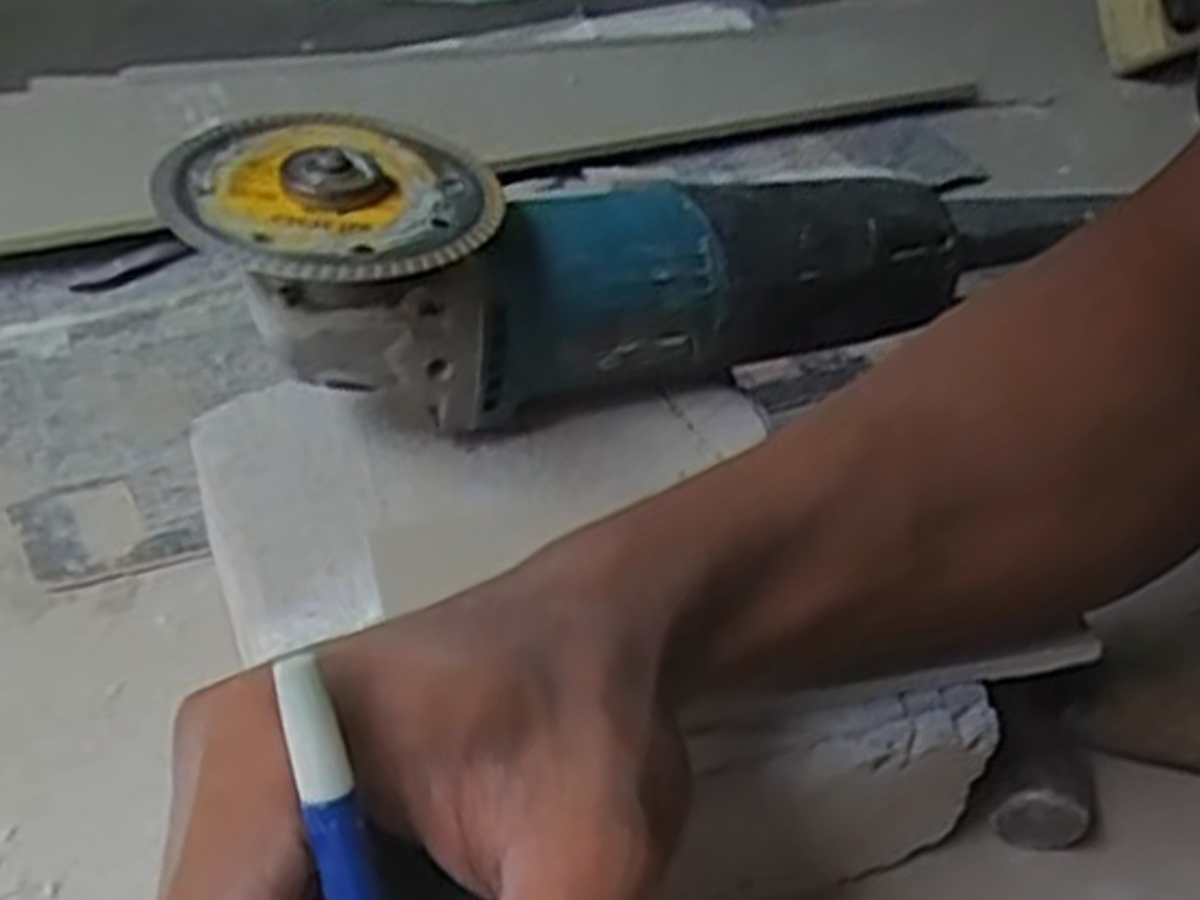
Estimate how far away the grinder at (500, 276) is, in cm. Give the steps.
Edge pixels: (150, 197), (955, 292)
Actual size ≈ 27.6 cm
Size in pixels = √((955 - 150)² + (292 - 197)²) = 811 px
Focal length ≈ 1330 px
Distance = focal length · actual size / size in pixels = 1330 · 27.6 / 811 = 45.3 cm
